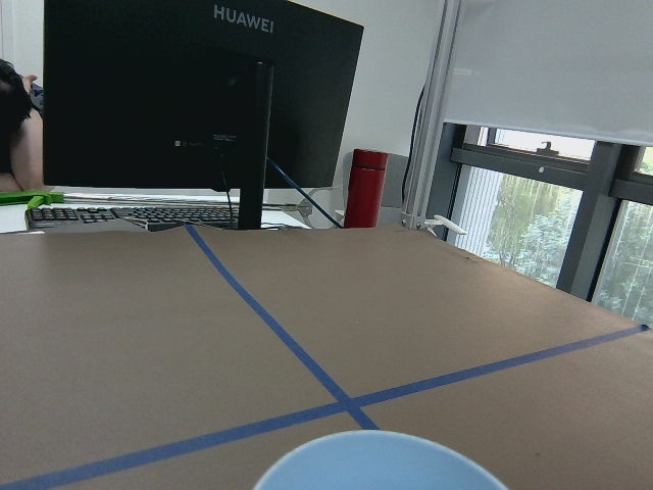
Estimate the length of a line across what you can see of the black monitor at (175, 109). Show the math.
Actual size ≈ 50.9 cm
Edges: (45, 109), (346, 109)
Size in the image = 346 - 45 = 301 px
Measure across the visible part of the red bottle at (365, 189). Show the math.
Actual size ≈ 6.2 cm
Edges: (348, 187), (382, 192)
Size in the image = √((382 - 348)² + (192 - 187)²) = 34 px
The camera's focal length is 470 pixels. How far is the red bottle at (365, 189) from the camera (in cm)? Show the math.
Distance from the camera = focal length · actual size / size in the image = 470 · 6.2 / 34 = 85.7 cm
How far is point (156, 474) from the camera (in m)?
0.232
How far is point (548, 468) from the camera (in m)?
0.275
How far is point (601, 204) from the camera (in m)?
1.818
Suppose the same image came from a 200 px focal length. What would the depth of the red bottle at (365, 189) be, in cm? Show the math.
Distance from the camera = focal length · actual size / size in the image = 200 · 6.2 / 34 = 36.5 cm
